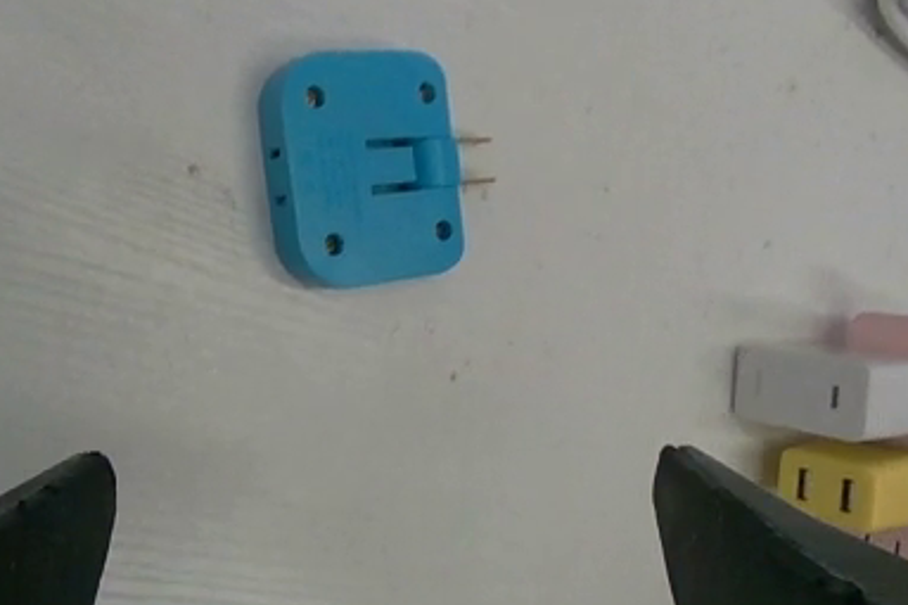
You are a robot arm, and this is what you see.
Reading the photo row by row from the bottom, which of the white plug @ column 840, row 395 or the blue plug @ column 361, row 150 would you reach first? the white plug
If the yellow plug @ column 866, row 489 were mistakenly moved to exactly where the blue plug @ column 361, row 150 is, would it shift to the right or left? left
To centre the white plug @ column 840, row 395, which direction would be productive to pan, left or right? right
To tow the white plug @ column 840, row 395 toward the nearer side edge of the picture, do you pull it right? yes
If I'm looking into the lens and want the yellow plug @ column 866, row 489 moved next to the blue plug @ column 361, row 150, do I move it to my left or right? right
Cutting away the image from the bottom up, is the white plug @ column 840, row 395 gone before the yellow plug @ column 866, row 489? no
